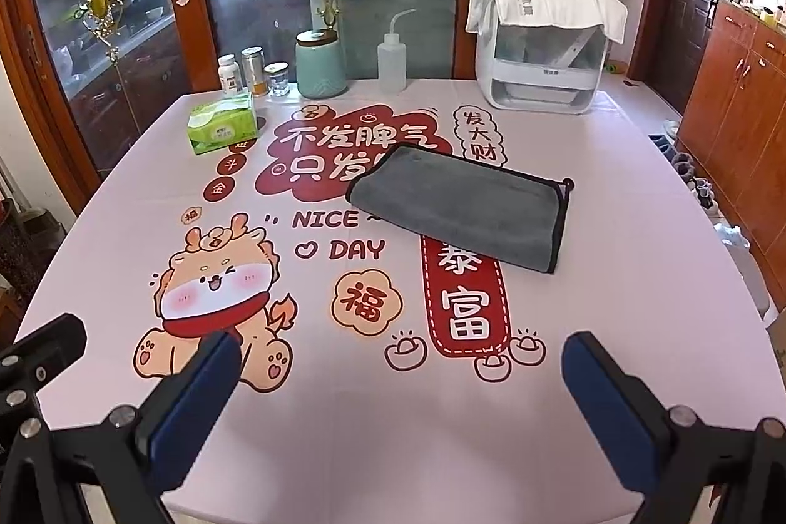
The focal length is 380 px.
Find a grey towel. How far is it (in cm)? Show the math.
Position in the image: (459, 211)
Edges: (352, 180), (564, 228)
Size in the image = sqrt((564 - 352)^2 + (228 - 180)^2) = 217 px
Physical size: about 30.8 cm
Depth = focal length * physical size / size in the image = 380 * 30.8 / 217 = 53.9 cm
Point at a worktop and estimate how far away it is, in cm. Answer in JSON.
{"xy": [412, 449], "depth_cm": 31.4}
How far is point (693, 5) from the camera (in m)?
1.991
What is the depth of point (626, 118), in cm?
76.8
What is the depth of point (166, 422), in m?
0.066
